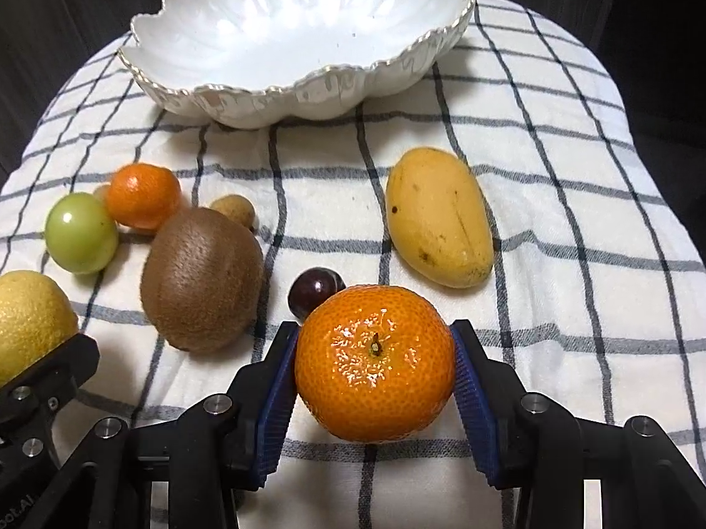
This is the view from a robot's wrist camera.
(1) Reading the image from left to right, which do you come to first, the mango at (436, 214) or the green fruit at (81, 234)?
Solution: the green fruit
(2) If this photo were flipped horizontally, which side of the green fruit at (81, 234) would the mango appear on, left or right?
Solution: left
